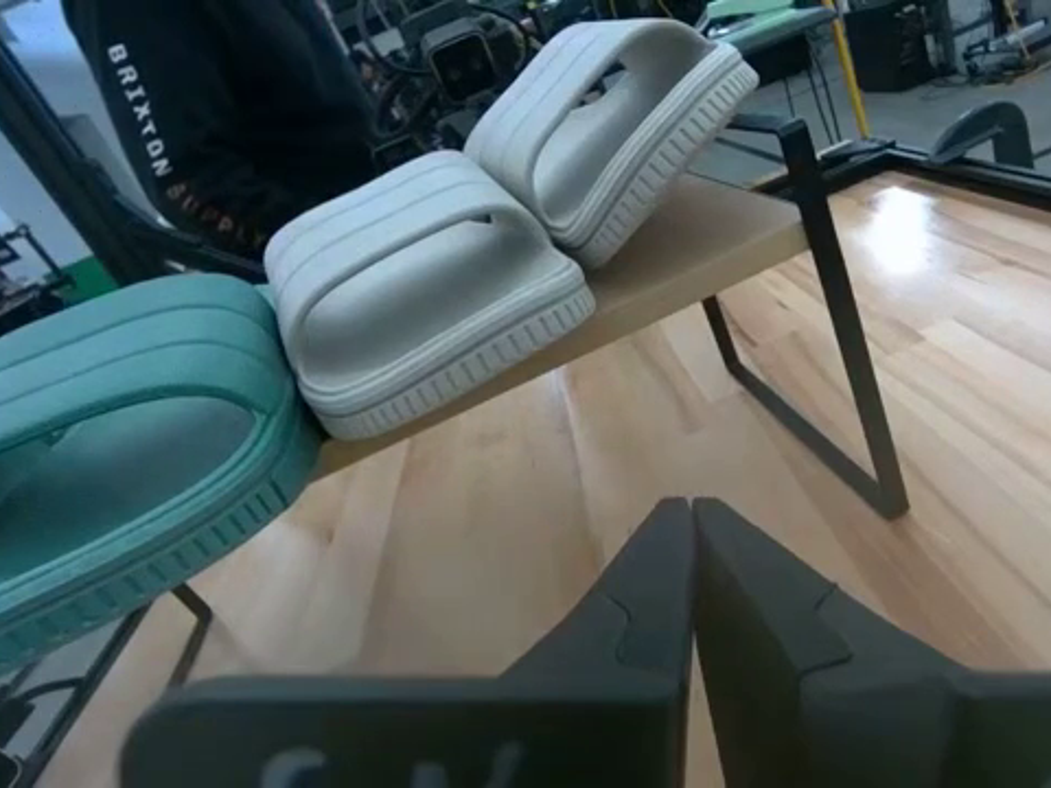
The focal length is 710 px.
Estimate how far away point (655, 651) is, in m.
0.061
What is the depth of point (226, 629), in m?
0.453
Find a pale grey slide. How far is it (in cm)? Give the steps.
Position in the image: (425, 283)
Opposite edges: (288, 351), (539, 226)
Size in the image = sqrt((539 - 288)**2 + (351 - 226)**2) = 280 px
Physical size ~ 9.0 cm
Depth = focal length * physical size / size in the image = 710 * 9.0 / 280 = 22.8 cm
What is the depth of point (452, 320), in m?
0.220
